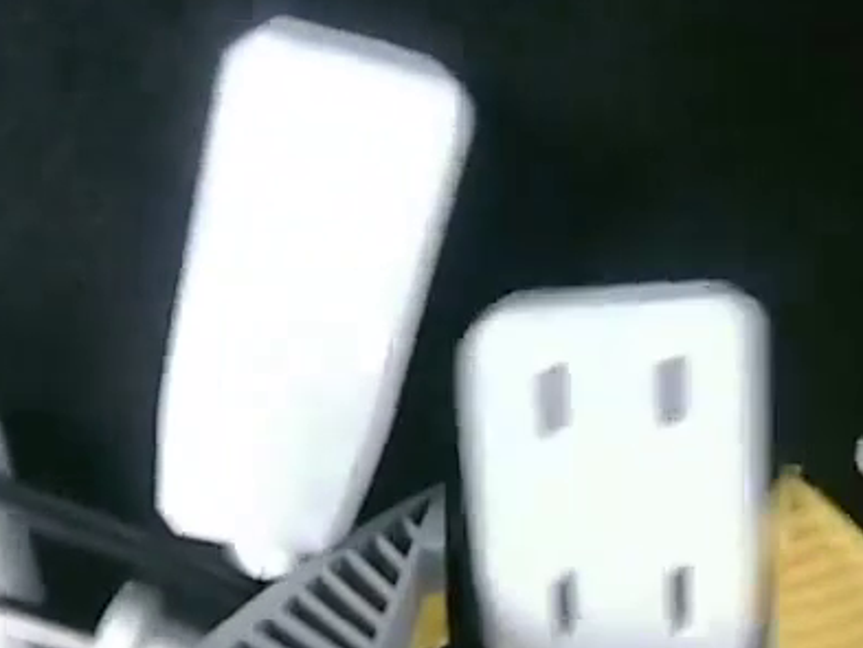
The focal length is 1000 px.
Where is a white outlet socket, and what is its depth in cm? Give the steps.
Pixel: (611, 508)
Edge pixels: (469, 542), (759, 535)
Size in the image = sqrt((759 - 469)^2 + (542 - 535)^2) = 290 px
Real size ≈ 3.0 cm
Distance from the camera = focal length * real size / size in the image = 1000 * 3.0 / 290 = 10.3 cm
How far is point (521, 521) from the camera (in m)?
0.102
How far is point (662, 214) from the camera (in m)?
0.114
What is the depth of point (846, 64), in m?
0.110
